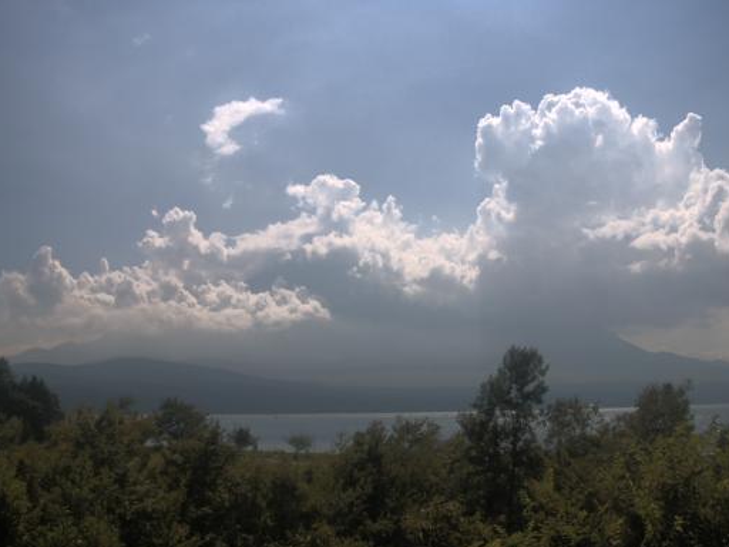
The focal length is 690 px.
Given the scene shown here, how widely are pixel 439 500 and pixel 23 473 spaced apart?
1198 centimetres

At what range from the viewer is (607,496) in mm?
14827

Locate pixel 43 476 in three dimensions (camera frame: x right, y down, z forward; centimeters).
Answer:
(-945, 599, 2010)

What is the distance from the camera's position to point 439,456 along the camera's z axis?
31.5 metres

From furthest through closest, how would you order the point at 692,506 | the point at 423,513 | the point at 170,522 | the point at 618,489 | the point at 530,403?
the point at 530,403
the point at 170,522
the point at 423,513
the point at 618,489
the point at 692,506

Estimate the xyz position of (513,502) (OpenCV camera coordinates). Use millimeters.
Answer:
(6891, 10608, 31821)

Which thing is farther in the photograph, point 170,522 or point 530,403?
point 530,403

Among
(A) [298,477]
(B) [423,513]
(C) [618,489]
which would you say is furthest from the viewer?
(A) [298,477]

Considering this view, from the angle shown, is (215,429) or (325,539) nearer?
(325,539)

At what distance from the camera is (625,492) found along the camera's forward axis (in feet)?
36.2

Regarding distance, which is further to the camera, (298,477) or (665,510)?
(298,477)

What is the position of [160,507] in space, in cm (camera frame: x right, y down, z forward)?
(-584, 671, 1953)

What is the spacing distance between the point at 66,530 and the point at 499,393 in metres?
23.3

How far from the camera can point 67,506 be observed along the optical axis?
1744 cm

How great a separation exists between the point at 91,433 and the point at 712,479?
975 inches

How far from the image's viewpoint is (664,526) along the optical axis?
9.32 meters

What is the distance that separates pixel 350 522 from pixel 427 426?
11.1 meters

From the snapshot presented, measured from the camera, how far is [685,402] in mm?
42465

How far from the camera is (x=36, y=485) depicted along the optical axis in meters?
18.5

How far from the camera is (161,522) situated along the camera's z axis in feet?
63.0

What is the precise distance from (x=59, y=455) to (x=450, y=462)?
17046 mm

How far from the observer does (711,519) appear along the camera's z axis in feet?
30.0

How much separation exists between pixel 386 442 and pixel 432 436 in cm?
488
